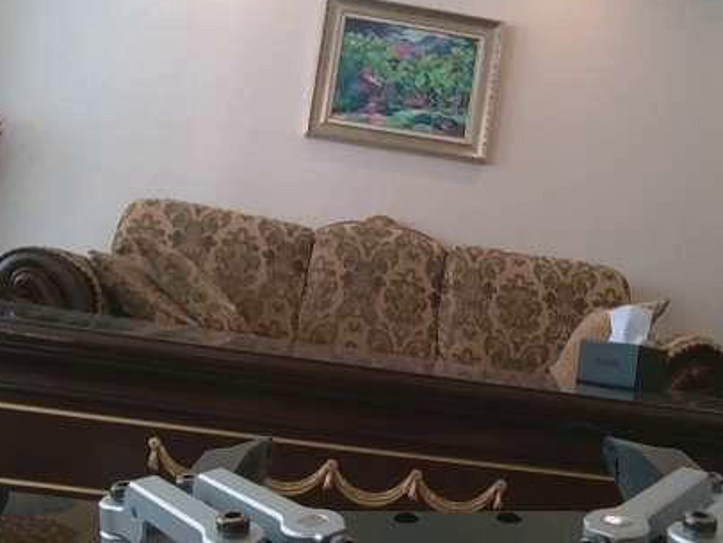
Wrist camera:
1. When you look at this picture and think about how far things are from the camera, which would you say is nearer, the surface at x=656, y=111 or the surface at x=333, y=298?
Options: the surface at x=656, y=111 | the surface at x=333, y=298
the surface at x=333, y=298
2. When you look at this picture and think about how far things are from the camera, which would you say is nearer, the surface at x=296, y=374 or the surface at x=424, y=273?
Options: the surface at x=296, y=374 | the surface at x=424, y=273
the surface at x=296, y=374
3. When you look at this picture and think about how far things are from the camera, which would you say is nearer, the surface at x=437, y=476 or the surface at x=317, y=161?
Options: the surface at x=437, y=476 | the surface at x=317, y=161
the surface at x=437, y=476
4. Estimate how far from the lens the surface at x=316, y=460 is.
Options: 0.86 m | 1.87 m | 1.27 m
0.86 m
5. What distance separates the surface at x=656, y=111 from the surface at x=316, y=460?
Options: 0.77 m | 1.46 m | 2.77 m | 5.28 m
2.77 m
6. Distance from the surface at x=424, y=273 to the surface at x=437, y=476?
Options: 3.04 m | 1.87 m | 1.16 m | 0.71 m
1.87 m
